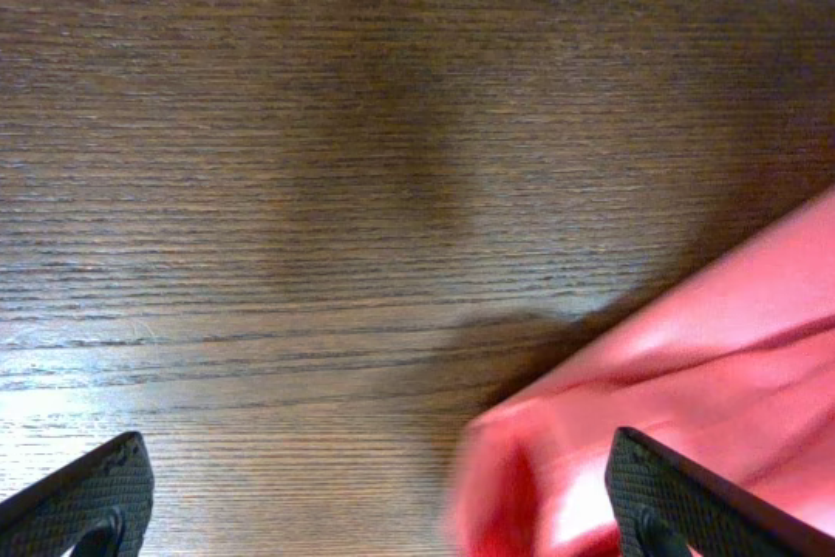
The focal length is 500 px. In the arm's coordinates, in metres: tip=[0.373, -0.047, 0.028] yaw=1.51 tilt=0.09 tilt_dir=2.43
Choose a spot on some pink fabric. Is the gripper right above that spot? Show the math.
Pink fabric: pixel (733, 370)
Spot straight below the gripper: (371, 356)
Offset right in the picture ≈ 0.100 m
Offset up in the picture ≈ -0.007 m
Picture right, in the arm's axes = (cos(yaw), sin(yaw)) = (cos(1.51), sin(1.51)) = (0.061, 0.998)
Picture up, in the arm's axes = (-sin(yaw), cos(yaw)) = (-0.998, 0.061)
Move = offset right · picture right + offset up · picture up = 0.100 · (0.061, 0.998) + (-0.007) · (-0.998, 0.061) = (0.013, 0.099) m
Target = tip + move = (0.373, -0.047) + (0.013, 0.099) = (0.386, 0.052) m
Distance to move = √(0.013² + 0.099²) = 0.100 m
Lined up (within 0.02 m)? 0.100 ≥ 0.02, so no
